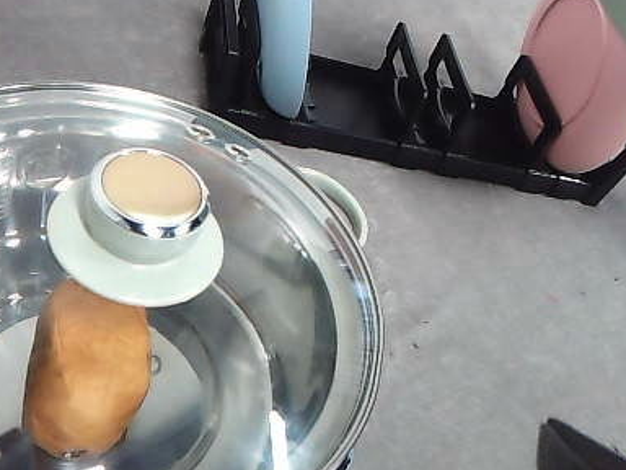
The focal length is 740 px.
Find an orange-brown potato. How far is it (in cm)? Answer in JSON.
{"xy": [92, 351], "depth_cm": 33.5}
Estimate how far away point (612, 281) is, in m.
0.68
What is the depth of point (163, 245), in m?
0.28
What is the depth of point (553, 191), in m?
0.73
